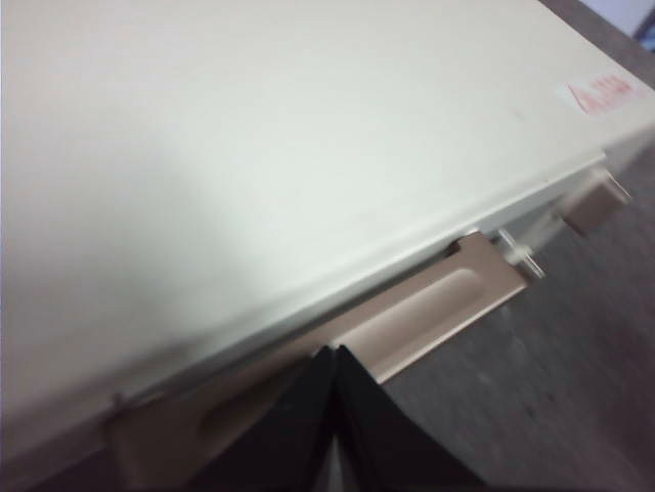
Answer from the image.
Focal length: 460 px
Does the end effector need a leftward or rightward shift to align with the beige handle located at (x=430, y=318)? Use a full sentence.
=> With the gripper as reference, the beige handle located at (x=430, y=318) sits to the right.
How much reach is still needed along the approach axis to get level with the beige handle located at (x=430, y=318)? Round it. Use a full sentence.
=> Projected onto the approach axis, the distance from the fingertips to the beige handle located at (x=430, y=318) comes to 0.02 m.
